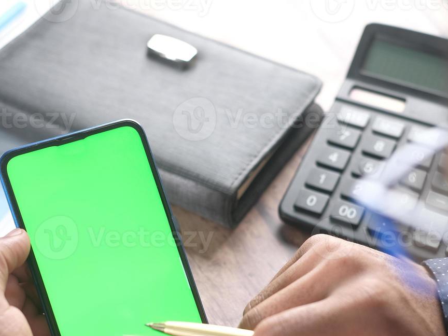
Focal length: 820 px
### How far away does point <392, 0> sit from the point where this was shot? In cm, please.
59.6

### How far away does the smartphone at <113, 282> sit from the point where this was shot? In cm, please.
40.0

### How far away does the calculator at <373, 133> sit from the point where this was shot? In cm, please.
47.3

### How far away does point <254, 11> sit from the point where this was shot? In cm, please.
59.2

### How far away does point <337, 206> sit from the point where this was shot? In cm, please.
45.0

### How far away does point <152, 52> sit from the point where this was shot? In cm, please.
50.3

